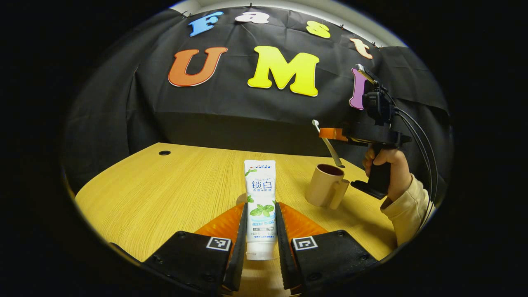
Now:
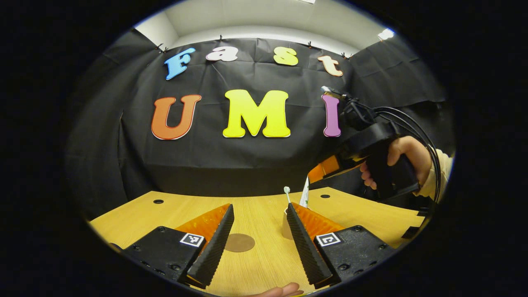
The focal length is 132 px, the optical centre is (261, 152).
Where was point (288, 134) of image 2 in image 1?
[315, 94]
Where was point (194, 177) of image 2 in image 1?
[209, 126]
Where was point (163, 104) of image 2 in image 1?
[184, 55]
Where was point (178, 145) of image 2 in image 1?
[196, 92]
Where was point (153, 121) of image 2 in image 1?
[171, 70]
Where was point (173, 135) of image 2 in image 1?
[192, 82]
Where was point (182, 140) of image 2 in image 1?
[202, 86]
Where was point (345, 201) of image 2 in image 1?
[359, 174]
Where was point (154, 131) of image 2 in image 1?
[171, 79]
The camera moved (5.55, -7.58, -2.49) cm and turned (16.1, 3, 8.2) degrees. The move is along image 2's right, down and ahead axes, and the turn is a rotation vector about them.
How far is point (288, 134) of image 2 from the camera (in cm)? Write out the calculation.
Match in image 1: (315, 94)
Lens distortion: too large to triangulate
Depth by eye ≈ 65.4 cm
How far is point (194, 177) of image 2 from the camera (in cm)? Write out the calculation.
Match in image 1: (209, 126)
Lens distortion: too large to triangulate
Depth by eye ≈ 55.2 cm
